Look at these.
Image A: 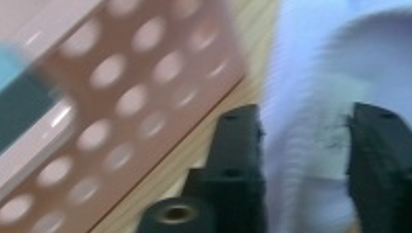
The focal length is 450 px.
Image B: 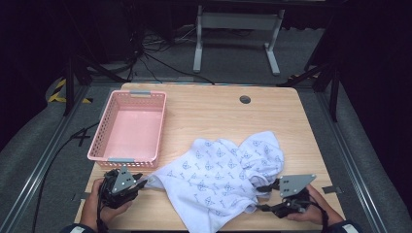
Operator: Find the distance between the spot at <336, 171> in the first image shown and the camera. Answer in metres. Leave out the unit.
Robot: 0.124
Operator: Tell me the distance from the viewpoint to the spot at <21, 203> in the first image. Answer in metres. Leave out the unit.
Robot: 0.134
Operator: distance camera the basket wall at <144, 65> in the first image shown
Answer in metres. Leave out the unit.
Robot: 0.136
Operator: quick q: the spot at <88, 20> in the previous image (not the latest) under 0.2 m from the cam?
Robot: Yes.
